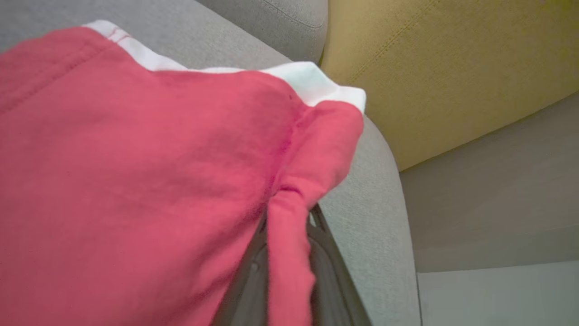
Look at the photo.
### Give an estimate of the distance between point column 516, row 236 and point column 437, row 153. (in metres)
Approximately 0.192 m

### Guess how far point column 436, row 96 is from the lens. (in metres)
Approximately 0.339 m

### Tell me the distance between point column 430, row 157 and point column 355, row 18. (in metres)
Approximately 0.307 m

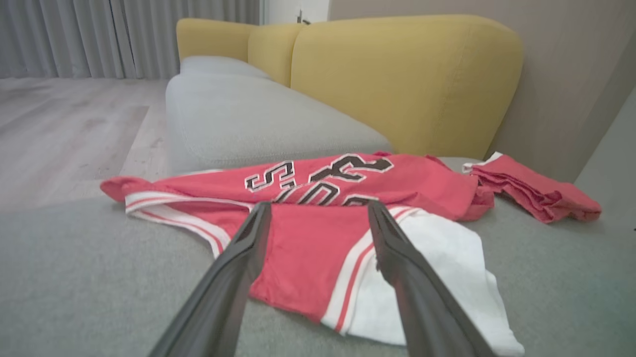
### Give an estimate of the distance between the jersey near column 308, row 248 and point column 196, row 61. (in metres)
Approximately 2.123 m

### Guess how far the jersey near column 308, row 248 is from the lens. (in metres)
Approximately 0.200 m

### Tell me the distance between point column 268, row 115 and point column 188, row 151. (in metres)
Approximately 0.235 m

